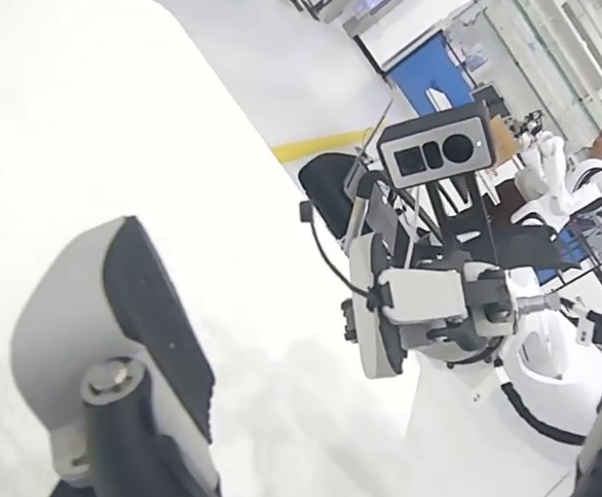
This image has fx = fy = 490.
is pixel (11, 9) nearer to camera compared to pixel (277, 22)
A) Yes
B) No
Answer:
A) Yes
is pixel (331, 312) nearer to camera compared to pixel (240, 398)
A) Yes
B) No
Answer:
B) No
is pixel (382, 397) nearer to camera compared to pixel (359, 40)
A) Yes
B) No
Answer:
A) Yes
